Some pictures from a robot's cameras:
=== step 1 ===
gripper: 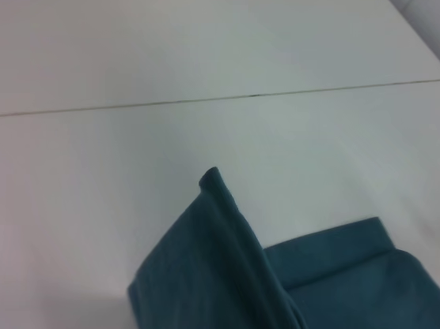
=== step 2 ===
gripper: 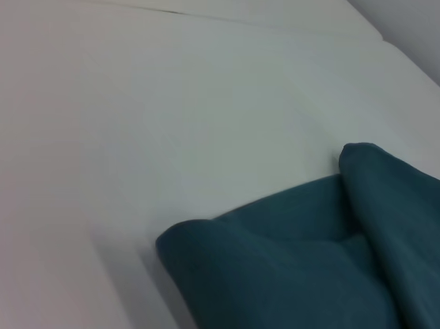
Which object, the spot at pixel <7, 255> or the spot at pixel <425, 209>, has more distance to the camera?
spot at pixel <425, 209>
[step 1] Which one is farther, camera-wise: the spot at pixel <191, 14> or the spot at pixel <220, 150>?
spot at pixel <191, 14>
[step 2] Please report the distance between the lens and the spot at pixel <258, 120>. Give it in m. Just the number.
0.370
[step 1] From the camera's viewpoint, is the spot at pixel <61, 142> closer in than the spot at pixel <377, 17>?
yes
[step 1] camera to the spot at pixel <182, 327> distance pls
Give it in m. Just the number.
0.397
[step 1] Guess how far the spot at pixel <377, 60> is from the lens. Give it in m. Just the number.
0.807
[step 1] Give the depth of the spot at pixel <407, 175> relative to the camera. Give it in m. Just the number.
0.647
